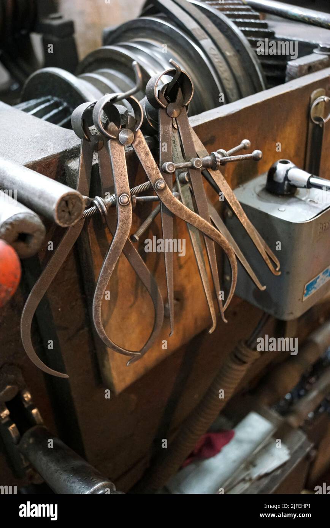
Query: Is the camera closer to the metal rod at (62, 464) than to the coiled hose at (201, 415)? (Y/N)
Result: Y
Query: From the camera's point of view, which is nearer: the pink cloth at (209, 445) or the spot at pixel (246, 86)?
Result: Between the pink cloth at (209, 445) and the spot at pixel (246, 86), the lens is nearest to the spot at pixel (246, 86).
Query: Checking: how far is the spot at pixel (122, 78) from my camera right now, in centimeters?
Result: The spot at pixel (122, 78) is at a depth of 58.1 cm.
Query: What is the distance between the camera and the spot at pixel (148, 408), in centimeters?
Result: The range from the camera to the spot at pixel (148, 408) is 63.4 cm.
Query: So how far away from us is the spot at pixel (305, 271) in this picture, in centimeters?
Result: The spot at pixel (305, 271) lies at roughly 53.0 cm from the camera.
